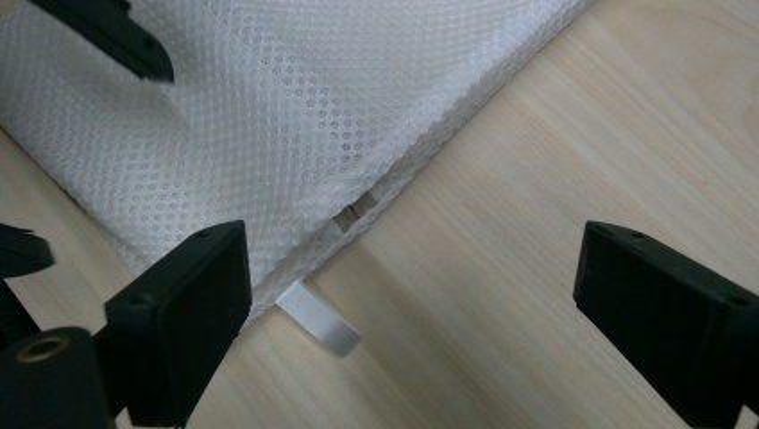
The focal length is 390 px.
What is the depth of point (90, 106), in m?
0.154
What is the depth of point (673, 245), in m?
0.138
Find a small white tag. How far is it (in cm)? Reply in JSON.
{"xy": [314, 315], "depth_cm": 13.8}
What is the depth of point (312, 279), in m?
0.142
